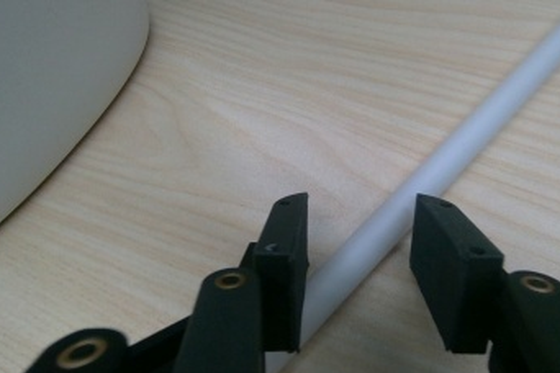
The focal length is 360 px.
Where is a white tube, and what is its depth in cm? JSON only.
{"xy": [334, 282], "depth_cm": 10.0}
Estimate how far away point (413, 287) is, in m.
0.108
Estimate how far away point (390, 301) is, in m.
0.106
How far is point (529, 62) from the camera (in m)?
0.147
